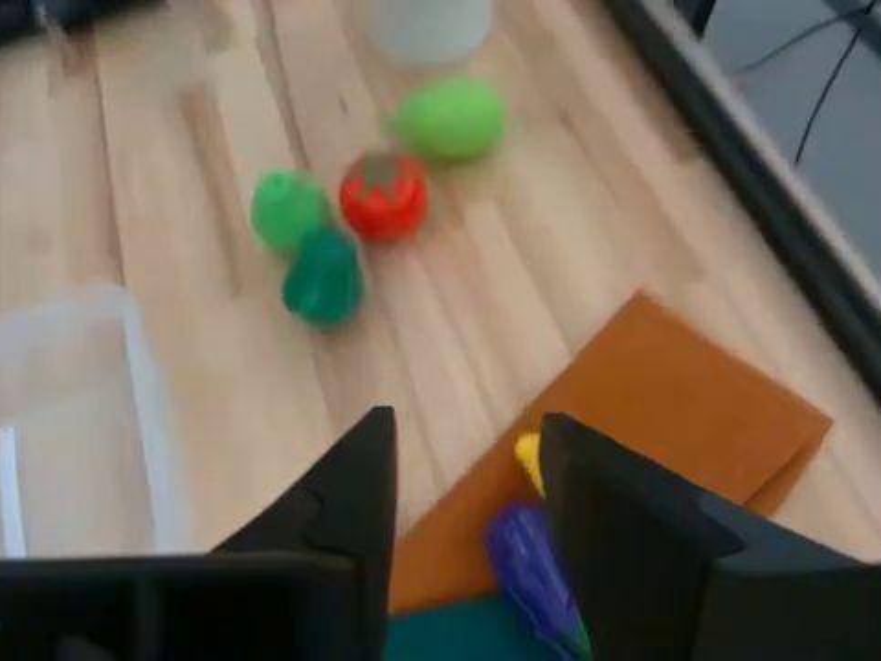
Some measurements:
> The orange cloth at <667, 414>, left or right of the fingertips, and how much? I need it in millimeters. Number only. Use signs: + is right.
126
> fingertips to the orange cloth at <667, 414>, forward component along the gripper's axis only? I need it in millimeters. Number only.
181
